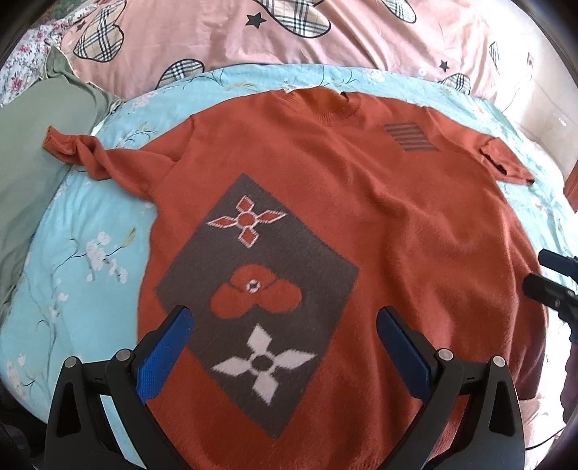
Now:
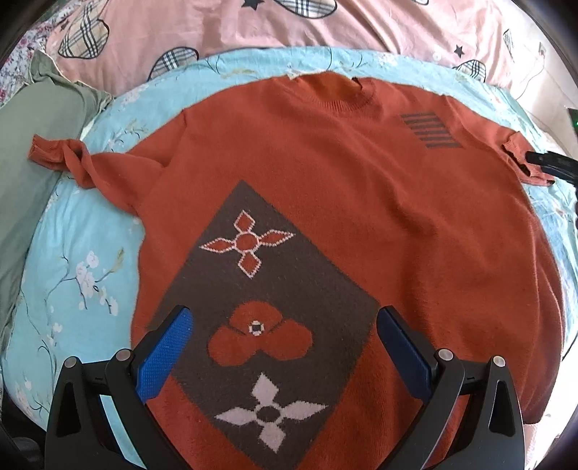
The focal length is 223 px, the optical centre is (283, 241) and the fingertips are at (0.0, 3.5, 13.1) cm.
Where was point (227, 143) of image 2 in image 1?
[231, 144]
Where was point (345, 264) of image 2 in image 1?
[329, 237]
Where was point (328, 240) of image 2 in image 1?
[315, 219]
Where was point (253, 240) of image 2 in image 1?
[252, 218]
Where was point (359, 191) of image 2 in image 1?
[342, 183]
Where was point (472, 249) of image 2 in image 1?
[445, 229]
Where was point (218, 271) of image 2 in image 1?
[221, 242]
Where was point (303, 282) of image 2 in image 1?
[293, 250]
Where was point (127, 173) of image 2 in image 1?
[141, 165]
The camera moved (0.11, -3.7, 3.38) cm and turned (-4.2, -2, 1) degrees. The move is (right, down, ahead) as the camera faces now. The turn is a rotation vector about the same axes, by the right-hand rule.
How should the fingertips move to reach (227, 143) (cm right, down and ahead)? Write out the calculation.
In image 1: (231, 144)
Lens distortion: too large to triangulate
Depth by eye ≈ 23.2 cm
Right of the camera ≈ -6.5 cm
Down from the camera ≈ -11.3 cm
Offset = (right, down, depth) - fingertips = (-6.5, -11.3, 23.2) - (0.0, 3.5, 13.1) = (-6.5, -14.8, 10.1) cm
Would closing now pinch that exact spot? no
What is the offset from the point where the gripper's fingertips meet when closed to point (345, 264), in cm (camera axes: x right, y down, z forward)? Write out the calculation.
In image 1: (329, 237)
Lens distortion: small
With the camera's turn undone = (329, 237) rotated by (4.2, 2, -1) degrees = (337, 220)
Disparity in y = 220 - 264 = -44 px
Pixels from centre = 220 - 241 = -21 px
Depth = (focal length * move down - pixels from centre * move ahead) / disparity = (223 * (-3.7) - (-21) * 3.38) / (-44) = (-825.1 - (-70.98)) / (-44) = -754.12 / (-44) = 17.1 cm
Right of the camera = (x - centre x) * depth / focal length = (345 - 283) * 17.1 / 223 = 4.8 cm
Down from the camera = (y - centre y) * depth / focal length = (264 - 241) * 17.1 / 223 = 1.8 cm
Offset = (right, down, depth) - fingertips = (4.8, 1.8, 17.1) - (0.0, 3.5, 13.1) = (4.8, -1.7, 4.0) cm
Would closing now pinch that exact spot? no
